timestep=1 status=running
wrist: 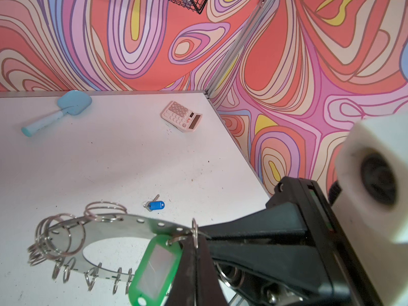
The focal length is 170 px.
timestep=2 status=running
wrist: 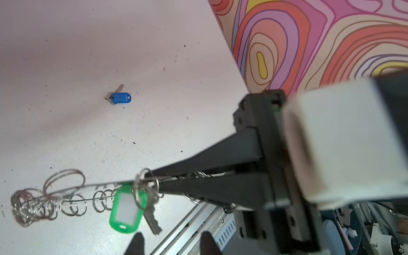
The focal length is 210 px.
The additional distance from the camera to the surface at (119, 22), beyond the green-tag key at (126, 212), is 0.334 m.
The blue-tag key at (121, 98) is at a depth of 0.425 m.
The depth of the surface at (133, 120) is 0.445 m.
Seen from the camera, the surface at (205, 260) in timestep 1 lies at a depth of 0.076 m.
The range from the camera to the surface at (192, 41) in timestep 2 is 0.632 m.
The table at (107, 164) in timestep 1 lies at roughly 0.474 m from the camera.
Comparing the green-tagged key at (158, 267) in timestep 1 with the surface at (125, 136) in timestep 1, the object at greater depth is the surface at (125, 136) in timestep 1.
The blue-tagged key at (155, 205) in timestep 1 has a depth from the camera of 0.480 m.
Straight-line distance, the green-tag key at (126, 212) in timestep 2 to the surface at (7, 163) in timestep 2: 0.292 m.
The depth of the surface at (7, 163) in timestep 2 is 0.281 m.
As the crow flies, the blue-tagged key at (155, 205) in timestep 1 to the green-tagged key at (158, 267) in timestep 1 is 0.401 m.
